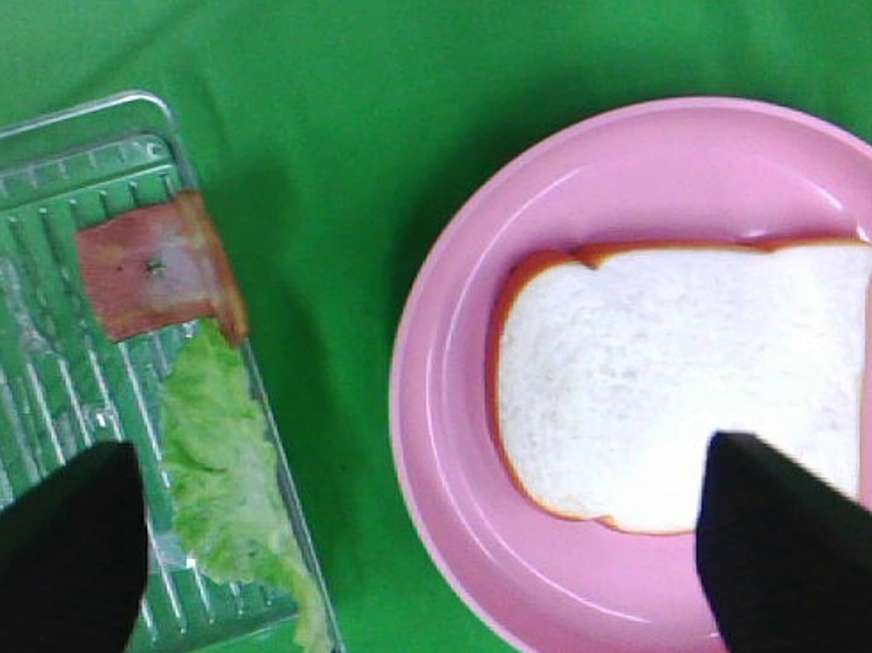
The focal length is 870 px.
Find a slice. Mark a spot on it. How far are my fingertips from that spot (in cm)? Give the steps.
Where the fingertips would meet: pixel (419, 498), depth ≈ 12.1 cm
Slice: pixel (633, 352), depth ≈ 30.0 cm
Forward = object depth - fingertip depth = 30.0 - 12.1 = 17.9 cm
Right of the fingertips ≈ 7.3 cm
Down from the fingertips ≈ -0.3 cm
Total distance = sqrt(forward^2 + right^2 + down^2) = sqrt(17.9^2 + 7.3^2 + (-0.3)^2) = 19.3 cm
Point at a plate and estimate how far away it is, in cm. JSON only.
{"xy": [606, 604], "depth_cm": 32.1}
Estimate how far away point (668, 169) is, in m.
0.310
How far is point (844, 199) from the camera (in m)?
0.310
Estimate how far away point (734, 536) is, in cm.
11.0
